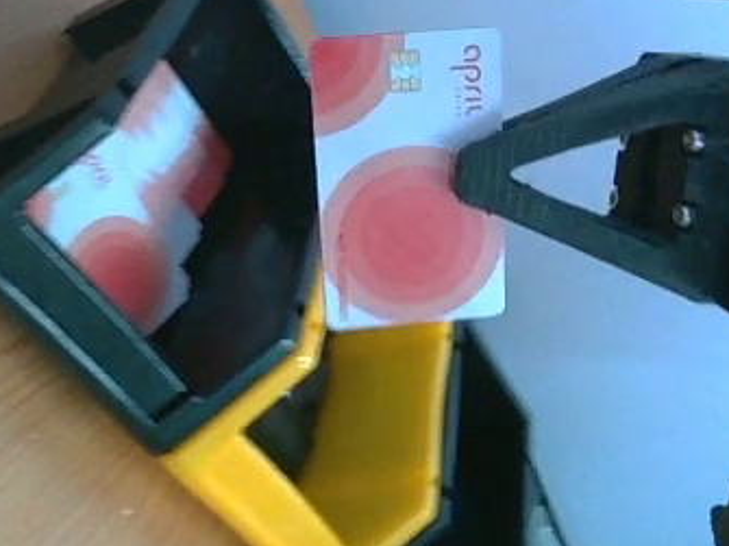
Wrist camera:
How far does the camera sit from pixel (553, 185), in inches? Its depth is about 25.7 inches.
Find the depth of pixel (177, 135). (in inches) Roughly 15.2 inches from the viewpoint.
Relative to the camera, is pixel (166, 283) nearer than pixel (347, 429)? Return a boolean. true
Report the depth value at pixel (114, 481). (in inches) The depth is 13.0 inches.
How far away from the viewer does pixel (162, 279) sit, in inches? Pixel (162, 279) sits about 13.9 inches away.
